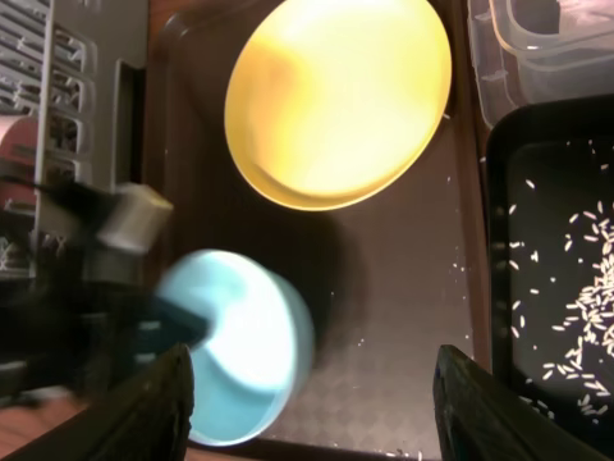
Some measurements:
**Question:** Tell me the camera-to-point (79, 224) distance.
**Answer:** Approx. 9.8 inches.

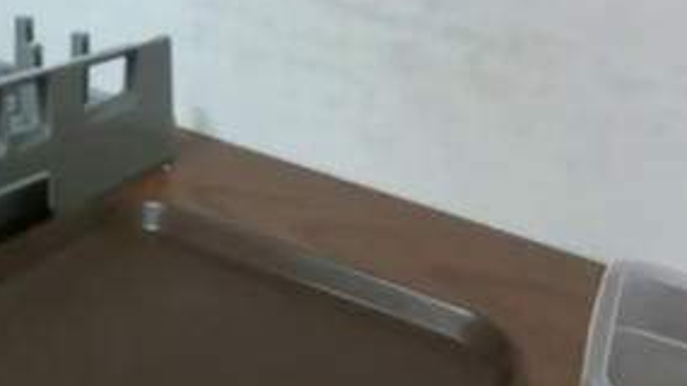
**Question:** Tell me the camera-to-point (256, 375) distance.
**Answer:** Approx. 15.7 inches.

